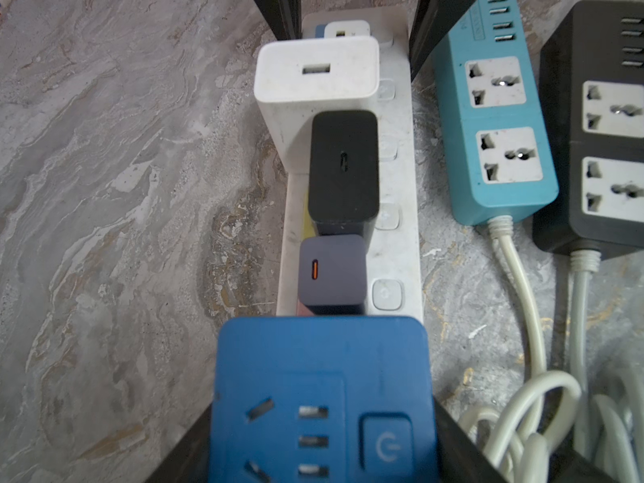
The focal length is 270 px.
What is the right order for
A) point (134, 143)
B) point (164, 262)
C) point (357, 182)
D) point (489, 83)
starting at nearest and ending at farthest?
point (357, 182)
point (489, 83)
point (164, 262)
point (134, 143)

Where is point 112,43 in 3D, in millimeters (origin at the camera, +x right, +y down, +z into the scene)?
(-201, -177, 263)

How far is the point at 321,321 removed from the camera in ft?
0.252

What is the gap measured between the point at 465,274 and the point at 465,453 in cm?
13.2

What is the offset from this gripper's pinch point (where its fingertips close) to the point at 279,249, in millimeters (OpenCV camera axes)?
(-32, -46, 106)

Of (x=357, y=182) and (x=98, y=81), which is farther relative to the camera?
(x=98, y=81)

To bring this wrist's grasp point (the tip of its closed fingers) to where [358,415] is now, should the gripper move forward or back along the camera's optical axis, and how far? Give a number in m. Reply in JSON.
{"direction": "back", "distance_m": 0.025}

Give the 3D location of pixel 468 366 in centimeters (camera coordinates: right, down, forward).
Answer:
(9.3, 7.4, 17.0)

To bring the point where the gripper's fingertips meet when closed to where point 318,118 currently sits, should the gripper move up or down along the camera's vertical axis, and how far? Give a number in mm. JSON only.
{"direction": "up", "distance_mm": 103}

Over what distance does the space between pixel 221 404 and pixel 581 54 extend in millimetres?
267

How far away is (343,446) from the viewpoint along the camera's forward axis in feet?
0.219

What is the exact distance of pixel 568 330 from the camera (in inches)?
6.64

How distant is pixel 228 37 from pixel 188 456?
0.293 metres

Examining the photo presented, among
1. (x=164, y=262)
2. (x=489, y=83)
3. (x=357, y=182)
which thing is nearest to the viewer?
(x=357, y=182)

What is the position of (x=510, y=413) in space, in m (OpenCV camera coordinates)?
(0.092, 0.079, 0.130)

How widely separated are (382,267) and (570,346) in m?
0.134

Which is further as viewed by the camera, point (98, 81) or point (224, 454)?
point (98, 81)

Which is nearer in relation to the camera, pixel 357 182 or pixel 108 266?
pixel 357 182

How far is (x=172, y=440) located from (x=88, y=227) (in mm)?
224

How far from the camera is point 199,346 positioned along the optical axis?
19.1 cm

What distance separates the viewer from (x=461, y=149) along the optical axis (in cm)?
17.4

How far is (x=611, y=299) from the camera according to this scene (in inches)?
6.69

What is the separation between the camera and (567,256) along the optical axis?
178mm

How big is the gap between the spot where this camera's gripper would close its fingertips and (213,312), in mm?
128

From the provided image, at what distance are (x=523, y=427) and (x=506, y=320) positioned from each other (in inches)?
2.22

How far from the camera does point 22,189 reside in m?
0.237

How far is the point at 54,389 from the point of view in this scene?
195 millimetres
